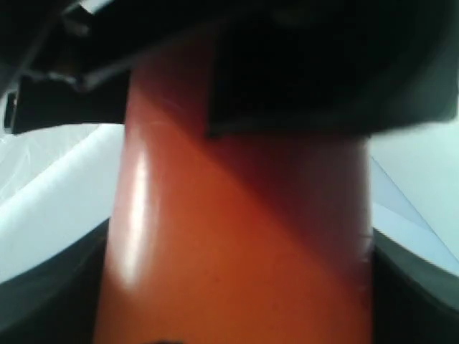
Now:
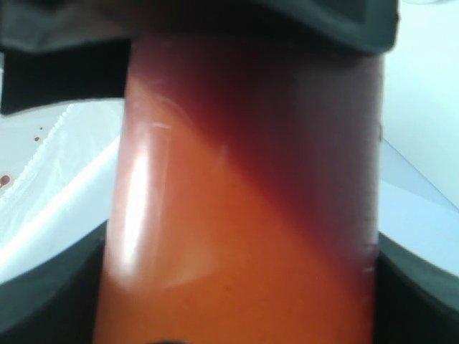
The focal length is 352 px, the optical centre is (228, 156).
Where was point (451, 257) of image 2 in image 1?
hidden
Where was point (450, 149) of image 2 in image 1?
[433, 173]
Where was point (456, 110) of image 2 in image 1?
[446, 137]
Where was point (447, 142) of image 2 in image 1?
[431, 166]
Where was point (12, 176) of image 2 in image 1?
out of view
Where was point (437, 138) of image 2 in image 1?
[422, 160]
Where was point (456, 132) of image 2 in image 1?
[442, 159]
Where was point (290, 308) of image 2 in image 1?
moved
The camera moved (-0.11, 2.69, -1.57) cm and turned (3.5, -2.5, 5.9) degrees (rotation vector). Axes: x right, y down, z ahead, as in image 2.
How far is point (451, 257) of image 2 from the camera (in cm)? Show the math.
Same point in image 1: hidden, so can't triangulate
Depth ≈ 43.1 cm
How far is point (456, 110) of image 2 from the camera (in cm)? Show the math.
Same point in image 1: (446, 137)
Lens distortion: small
Corrected for the turn = (446, 137) rotated by (-3.5, 2.5, -5.9) degrees = (465, 135)
Parallax in y = 135 − 110 = 25 px
Pixels from centre = 135 − 156 = -21 px
Depth = (focal length × move down − pixels from centre × move ahead) / parallax = (352 × 2.69 − (-21) × (-1.57)) / 25 = (946.88 − 32.97) / 25 = 913.91 / 25 = 36.6 cm
